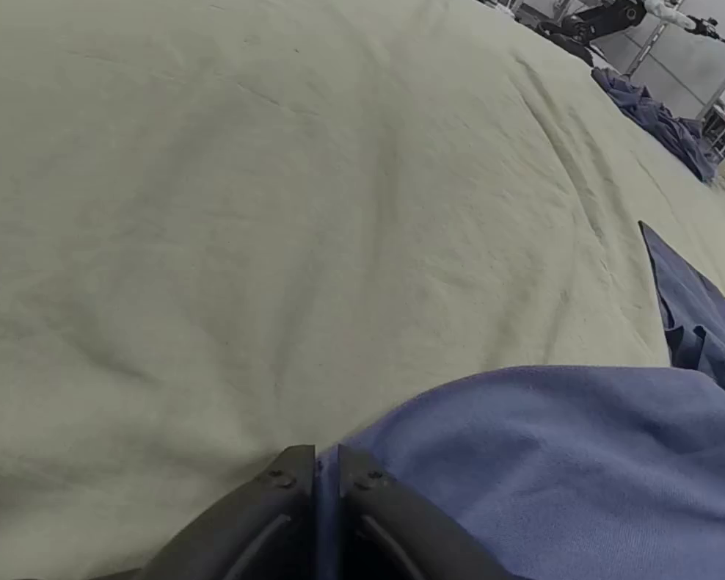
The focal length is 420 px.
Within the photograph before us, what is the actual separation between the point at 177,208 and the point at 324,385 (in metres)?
0.076

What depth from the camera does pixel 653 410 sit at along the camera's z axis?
145mm

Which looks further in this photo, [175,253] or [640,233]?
[640,233]

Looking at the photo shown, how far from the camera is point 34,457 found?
2.83 inches

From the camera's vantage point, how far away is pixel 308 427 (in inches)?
4.15

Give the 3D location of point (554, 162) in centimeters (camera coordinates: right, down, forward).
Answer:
(14.4, -9.3, 28.2)

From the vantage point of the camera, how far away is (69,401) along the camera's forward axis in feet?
0.272

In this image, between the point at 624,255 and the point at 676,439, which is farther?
the point at 624,255

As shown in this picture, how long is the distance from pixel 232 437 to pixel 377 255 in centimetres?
8.3

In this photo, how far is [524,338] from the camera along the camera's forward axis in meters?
0.155

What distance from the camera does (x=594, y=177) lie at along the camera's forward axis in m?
0.304

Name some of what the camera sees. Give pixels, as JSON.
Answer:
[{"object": "shirt", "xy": [581, 509]}]

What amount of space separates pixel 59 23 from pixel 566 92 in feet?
1.812

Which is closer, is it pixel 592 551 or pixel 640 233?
pixel 592 551

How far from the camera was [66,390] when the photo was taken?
0.084 m

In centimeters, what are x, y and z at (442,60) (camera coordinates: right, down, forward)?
(7.5, -20.3, 33.1)

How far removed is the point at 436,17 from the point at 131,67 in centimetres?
42.3

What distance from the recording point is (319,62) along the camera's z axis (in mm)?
234
